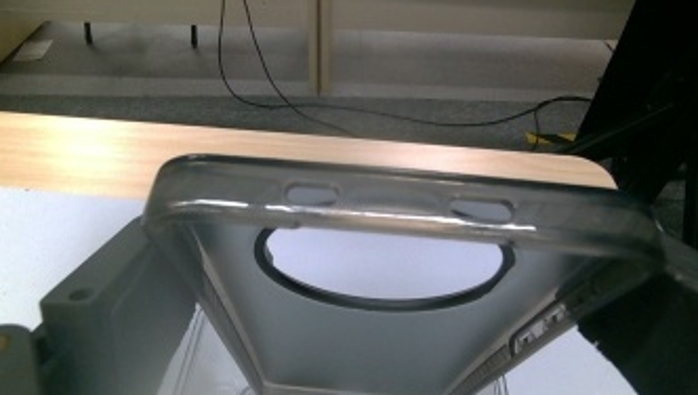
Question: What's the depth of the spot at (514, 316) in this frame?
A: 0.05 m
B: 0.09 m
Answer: B

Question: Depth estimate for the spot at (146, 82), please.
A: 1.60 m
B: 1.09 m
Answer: A

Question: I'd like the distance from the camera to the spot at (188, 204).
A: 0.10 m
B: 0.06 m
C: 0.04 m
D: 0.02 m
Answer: B

